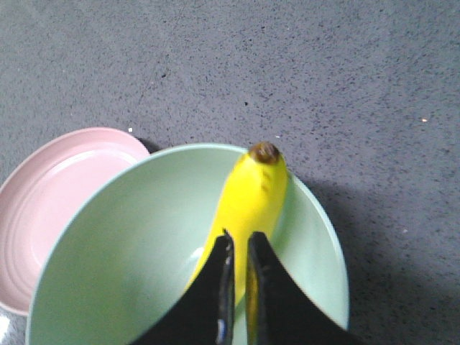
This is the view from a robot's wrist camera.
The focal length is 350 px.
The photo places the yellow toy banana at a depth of 8 inches.
